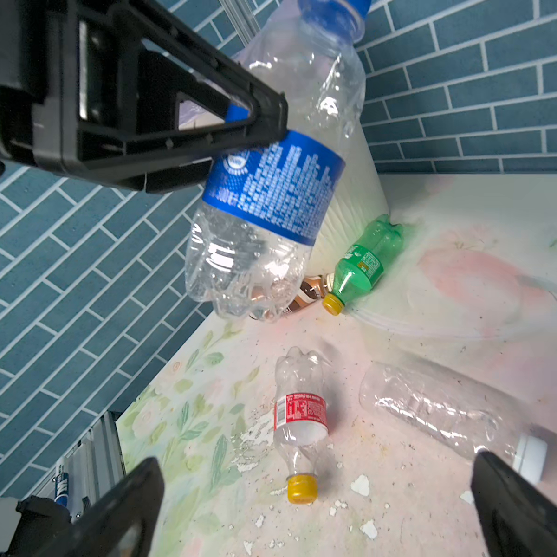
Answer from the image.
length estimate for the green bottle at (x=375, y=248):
15.8 cm
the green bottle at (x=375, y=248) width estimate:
5.8 cm
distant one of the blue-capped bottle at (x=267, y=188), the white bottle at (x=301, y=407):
The white bottle
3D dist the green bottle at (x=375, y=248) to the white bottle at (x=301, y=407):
23.3 cm
